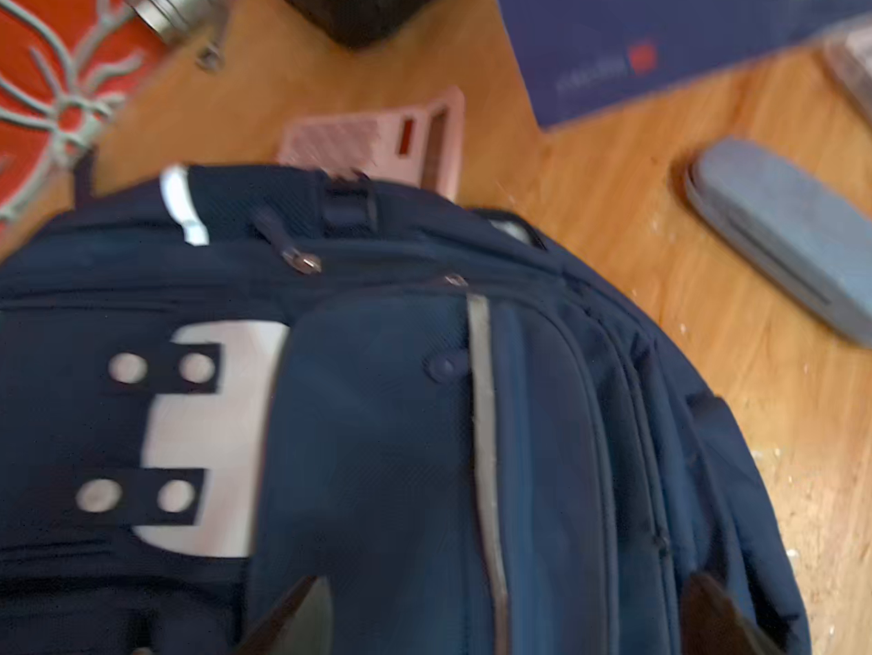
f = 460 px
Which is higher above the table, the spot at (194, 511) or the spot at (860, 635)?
spot at (194, 511)
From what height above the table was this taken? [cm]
28.0
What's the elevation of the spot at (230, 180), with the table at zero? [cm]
6.8
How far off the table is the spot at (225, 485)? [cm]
5.0
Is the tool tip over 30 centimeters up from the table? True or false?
False
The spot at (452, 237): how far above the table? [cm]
5.9
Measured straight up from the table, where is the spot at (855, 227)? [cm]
3.2
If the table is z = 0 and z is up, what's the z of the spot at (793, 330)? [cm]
0.0
